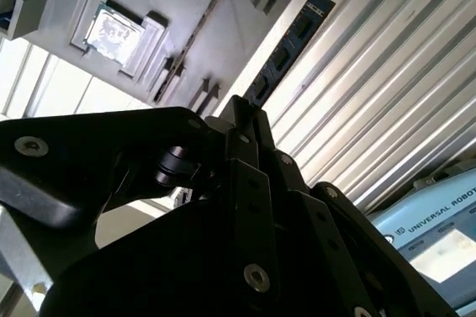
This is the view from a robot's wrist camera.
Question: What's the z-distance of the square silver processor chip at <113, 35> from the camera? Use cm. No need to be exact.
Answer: About 26cm.

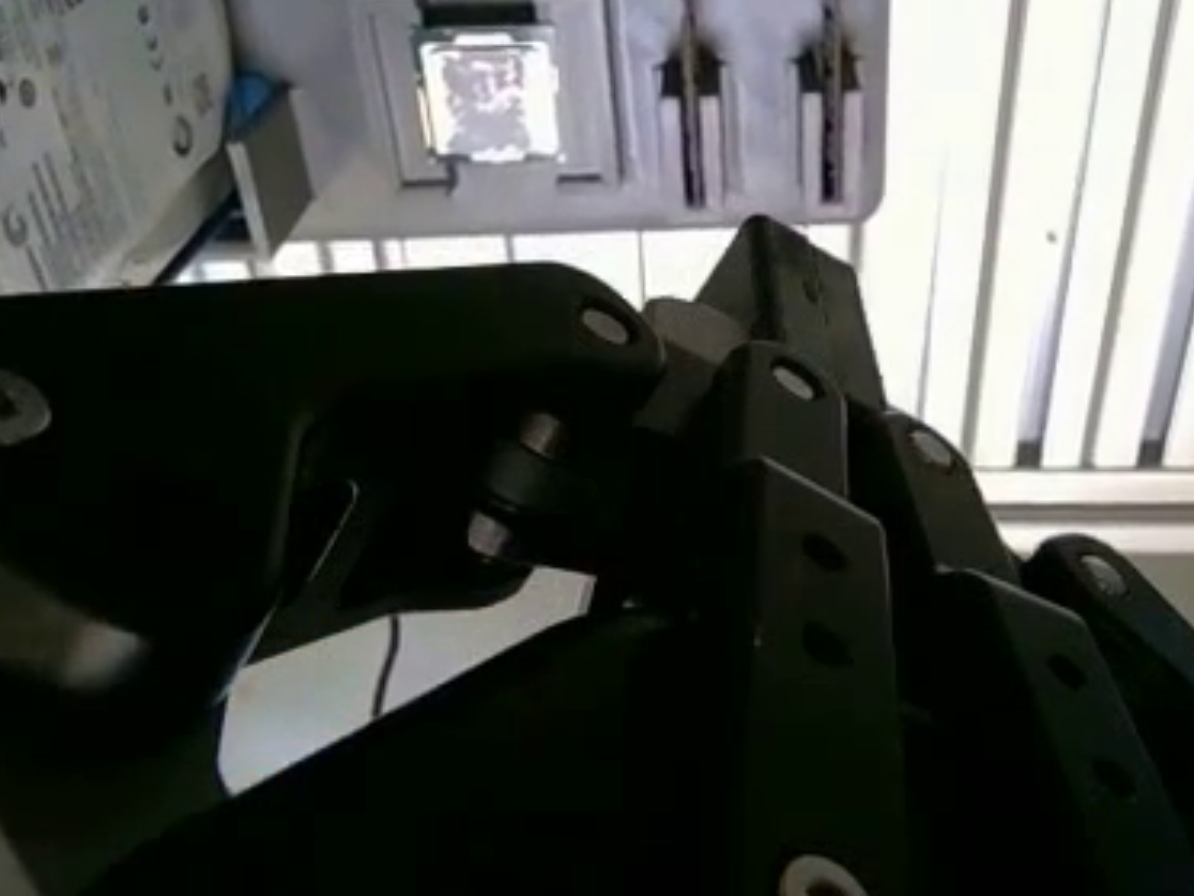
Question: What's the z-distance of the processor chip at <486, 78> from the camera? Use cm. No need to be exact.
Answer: About 32cm.

